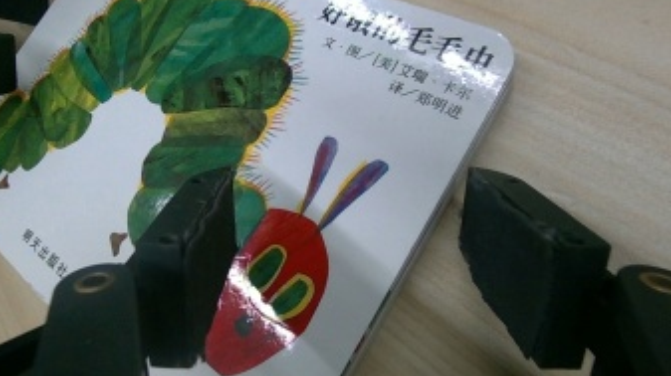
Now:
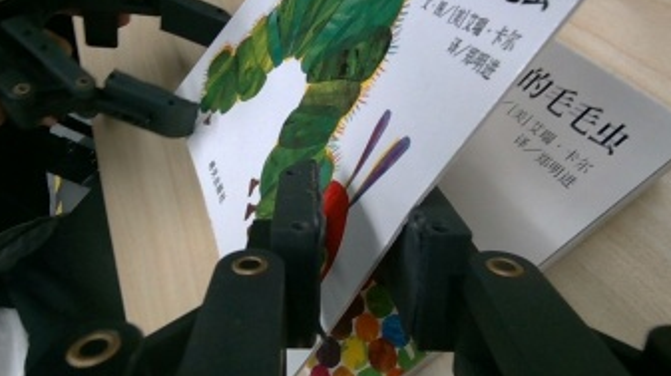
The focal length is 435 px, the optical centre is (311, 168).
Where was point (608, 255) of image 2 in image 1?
hidden
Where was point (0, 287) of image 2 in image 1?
out of view
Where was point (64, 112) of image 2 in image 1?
out of view
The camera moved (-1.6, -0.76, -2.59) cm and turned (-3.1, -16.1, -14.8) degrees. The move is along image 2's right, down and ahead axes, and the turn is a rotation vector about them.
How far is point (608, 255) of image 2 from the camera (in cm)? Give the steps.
Match in image 1: hidden, so can't triangulate
Depth ≈ 12.2 cm
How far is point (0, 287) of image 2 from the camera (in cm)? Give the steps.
Match in image 1: out of view, so can't triangulate
Depth ≈ 31.5 cm
